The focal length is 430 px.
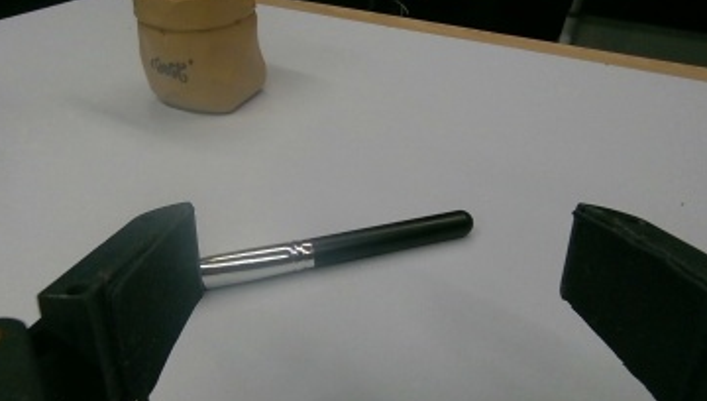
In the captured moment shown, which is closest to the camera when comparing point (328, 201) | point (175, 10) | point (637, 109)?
point (328, 201)

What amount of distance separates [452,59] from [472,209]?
0.651ft

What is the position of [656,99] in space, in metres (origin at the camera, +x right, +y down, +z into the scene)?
(0.214, -0.071, 0.305)

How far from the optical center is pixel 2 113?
30.1 centimetres

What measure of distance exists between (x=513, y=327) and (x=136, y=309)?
13.7 cm

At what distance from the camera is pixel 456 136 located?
268 millimetres

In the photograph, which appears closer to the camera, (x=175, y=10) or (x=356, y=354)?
(x=356, y=354)

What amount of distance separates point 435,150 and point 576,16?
4.939 feet

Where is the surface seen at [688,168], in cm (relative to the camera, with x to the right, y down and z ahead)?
(18.5, -1.8, 23.9)

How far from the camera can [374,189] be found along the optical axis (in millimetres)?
228

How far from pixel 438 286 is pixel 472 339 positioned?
0.026 m

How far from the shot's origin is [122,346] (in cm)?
6.3

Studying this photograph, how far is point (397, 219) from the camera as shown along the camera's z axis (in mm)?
209

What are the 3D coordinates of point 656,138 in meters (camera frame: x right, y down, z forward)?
(0.185, -0.038, 0.263)

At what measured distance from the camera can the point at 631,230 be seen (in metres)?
0.081

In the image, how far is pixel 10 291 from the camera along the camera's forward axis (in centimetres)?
17.7

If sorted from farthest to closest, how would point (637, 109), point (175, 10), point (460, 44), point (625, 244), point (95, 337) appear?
point (460, 44), point (637, 109), point (175, 10), point (625, 244), point (95, 337)

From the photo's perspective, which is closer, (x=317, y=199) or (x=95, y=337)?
(x=95, y=337)

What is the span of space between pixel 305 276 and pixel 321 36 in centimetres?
30.2

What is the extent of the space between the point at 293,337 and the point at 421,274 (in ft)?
0.195

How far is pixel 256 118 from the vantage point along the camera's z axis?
11.41 inches

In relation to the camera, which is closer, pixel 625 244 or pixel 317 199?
pixel 625 244

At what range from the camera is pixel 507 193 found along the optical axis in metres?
0.224
